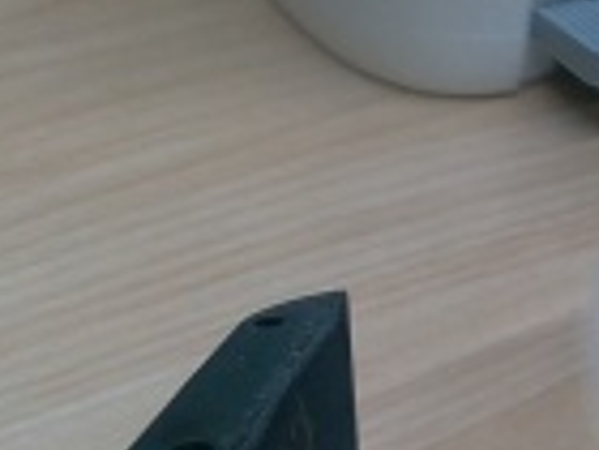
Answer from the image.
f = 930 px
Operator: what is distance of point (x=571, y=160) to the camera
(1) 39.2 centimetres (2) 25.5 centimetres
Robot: 2
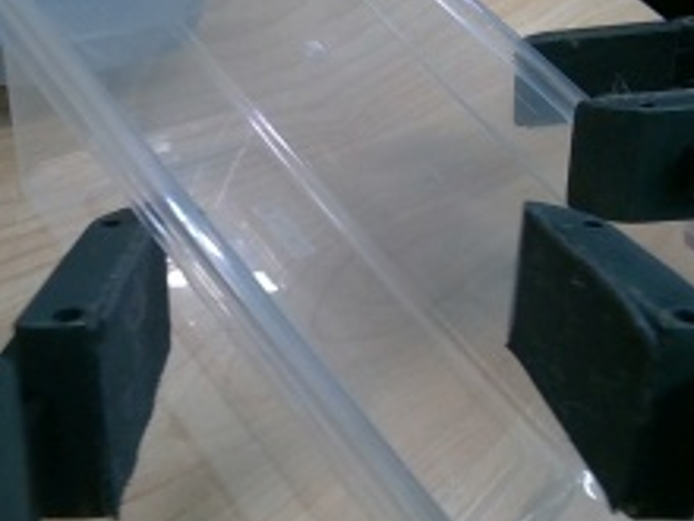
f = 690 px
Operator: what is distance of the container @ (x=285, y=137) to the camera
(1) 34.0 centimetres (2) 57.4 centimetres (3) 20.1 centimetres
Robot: 3
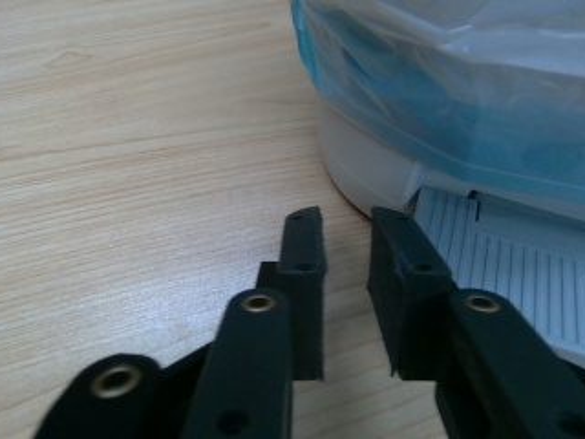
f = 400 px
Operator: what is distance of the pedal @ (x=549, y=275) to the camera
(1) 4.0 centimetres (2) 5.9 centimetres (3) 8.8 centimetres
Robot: 3
